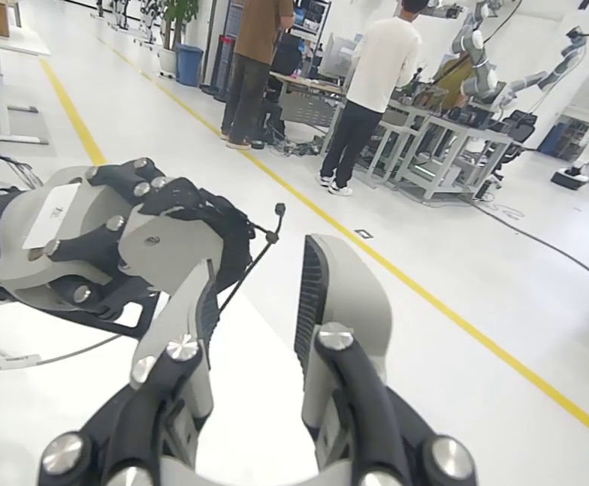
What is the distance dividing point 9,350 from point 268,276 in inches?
57.91

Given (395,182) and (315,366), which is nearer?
(315,366)

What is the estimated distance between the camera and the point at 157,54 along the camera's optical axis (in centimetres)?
567.5

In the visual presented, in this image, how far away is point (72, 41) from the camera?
192.67 inches

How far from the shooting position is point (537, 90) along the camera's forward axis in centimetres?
398.8

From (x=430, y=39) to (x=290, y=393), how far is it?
4.802m

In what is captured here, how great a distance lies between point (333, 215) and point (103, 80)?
338.0 centimetres

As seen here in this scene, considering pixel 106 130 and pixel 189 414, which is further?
pixel 106 130

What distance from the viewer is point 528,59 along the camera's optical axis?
4.891m

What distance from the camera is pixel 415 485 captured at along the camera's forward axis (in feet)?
0.213

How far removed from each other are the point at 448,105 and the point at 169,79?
12.542 ft

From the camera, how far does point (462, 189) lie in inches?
158.72

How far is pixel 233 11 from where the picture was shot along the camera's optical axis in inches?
174.80

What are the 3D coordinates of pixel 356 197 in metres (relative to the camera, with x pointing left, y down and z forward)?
(-0.574, -0.428, 3.354)

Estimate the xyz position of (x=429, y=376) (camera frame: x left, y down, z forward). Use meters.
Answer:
(-0.613, 0.625, 1.590)

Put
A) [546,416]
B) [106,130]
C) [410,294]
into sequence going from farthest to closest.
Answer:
1. [106,130]
2. [410,294]
3. [546,416]

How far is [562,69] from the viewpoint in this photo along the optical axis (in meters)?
3.778

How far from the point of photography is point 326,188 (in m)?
3.311

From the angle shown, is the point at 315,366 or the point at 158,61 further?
the point at 158,61

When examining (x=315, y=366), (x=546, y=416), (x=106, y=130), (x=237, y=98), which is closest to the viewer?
(x=315, y=366)

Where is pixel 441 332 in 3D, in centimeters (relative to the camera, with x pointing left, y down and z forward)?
(-79.5, 50.1, 191.6)

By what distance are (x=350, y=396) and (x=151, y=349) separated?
0.049 metres

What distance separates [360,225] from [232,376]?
8.060 feet
